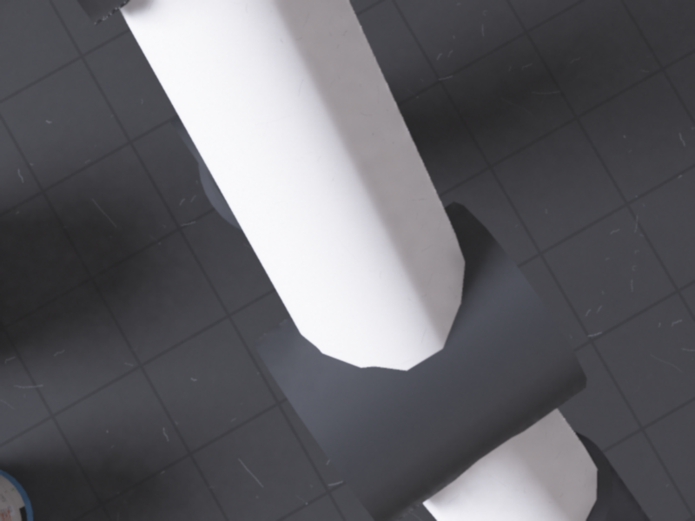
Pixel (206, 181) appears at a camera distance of 0.804 m.
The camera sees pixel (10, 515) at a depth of 0.775 m.
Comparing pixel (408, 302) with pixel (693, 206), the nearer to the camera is pixel (408, 302).
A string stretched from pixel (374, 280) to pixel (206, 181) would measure 0.436 m.
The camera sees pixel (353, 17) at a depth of 0.357 m.
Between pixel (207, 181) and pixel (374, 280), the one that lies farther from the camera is pixel (207, 181).
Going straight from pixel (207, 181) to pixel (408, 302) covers 0.431 m.
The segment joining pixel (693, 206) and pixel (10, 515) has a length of 0.399 m.
